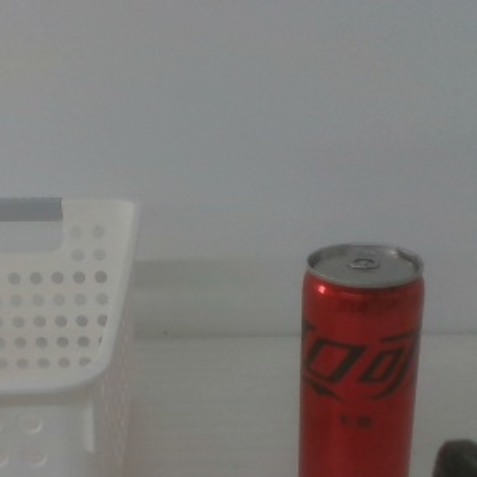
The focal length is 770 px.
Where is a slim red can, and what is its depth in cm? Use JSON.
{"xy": [360, 392], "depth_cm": 35.3}
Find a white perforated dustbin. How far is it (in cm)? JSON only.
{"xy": [28, 324], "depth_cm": 54.8}
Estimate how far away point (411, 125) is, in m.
0.58
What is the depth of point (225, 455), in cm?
49.6
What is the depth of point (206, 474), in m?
0.48
